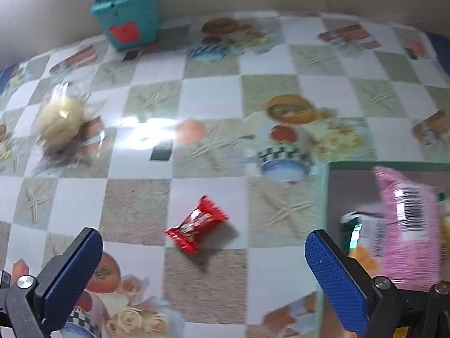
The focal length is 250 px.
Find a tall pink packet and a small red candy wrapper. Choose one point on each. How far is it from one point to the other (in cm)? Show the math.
Tall pink packet: at (407, 228), depth ~ 10.9 cm
Small red candy wrapper: at (196, 225), depth ~ 18.1 cm
Offset in the image plane ~ 13.3 cm
Depth offset = 18.1 - 10.9 = 7.2 cm
Total distance = sqrt(offset in the image plane**2 + depth offset**2) = sqrt(13.3**2 + 7.2**2) = 15.1 cm
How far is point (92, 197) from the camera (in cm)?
22.3
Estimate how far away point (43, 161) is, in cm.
25.6
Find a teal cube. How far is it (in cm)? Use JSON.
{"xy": [126, 14], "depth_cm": 27.1}
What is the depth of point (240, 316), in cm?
15.7
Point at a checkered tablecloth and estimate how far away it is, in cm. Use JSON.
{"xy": [138, 204], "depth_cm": 21.3}
